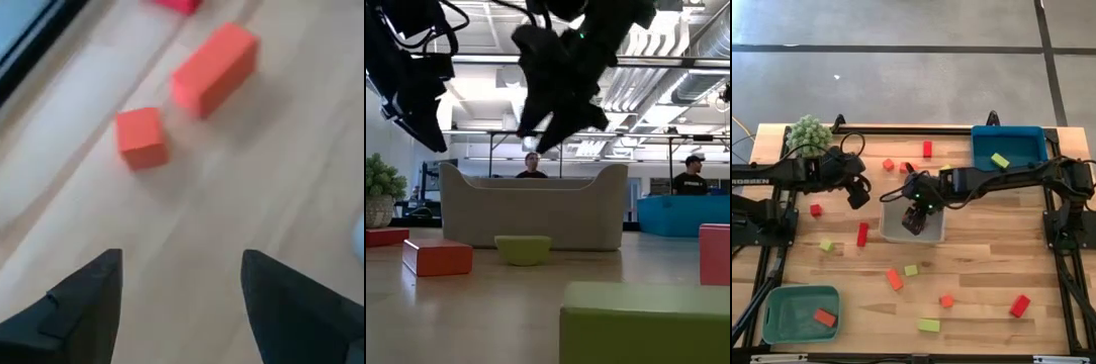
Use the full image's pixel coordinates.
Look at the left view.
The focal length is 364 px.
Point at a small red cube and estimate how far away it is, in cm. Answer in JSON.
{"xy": [141, 137], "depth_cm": 23.8}
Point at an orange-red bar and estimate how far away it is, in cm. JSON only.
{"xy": [215, 69], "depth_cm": 24.7}
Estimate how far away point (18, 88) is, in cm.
31.2
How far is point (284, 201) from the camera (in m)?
0.238
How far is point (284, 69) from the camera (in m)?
0.269
